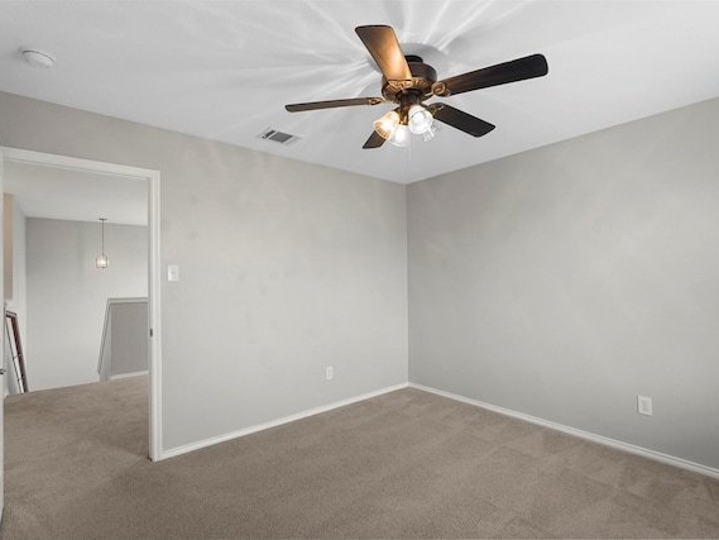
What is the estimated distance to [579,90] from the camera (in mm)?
2440

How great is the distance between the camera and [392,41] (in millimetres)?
1489

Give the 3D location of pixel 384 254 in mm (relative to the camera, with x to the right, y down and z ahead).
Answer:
(274, -164, 4504)

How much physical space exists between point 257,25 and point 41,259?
7.43m

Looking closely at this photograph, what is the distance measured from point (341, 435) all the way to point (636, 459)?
6.86 feet

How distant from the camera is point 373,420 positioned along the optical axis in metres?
3.63

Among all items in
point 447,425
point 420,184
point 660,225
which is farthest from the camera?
point 420,184

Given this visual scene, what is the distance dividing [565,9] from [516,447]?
2.75 meters

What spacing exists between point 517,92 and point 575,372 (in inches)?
85.3

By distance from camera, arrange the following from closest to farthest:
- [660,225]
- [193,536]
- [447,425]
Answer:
1. [193,536]
2. [660,225]
3. [447,425]

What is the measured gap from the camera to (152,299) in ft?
9.63

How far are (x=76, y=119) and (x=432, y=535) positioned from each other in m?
3.18

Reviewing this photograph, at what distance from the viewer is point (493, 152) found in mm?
3577

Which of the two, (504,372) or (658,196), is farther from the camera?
(504,372)

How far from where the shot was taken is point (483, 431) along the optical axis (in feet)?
11.0

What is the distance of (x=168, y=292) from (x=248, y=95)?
150 cm

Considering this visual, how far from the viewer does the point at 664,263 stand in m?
2.79

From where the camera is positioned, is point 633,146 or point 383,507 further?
point 633,146

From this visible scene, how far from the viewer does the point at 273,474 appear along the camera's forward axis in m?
2.68

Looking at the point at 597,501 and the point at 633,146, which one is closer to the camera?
the point at 597,501

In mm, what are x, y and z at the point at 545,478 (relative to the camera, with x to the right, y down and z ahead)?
(1161, 1304, 2592)

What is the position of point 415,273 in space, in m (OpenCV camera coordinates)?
(0.62, 0.04, 4.59)

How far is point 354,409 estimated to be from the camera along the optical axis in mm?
3935
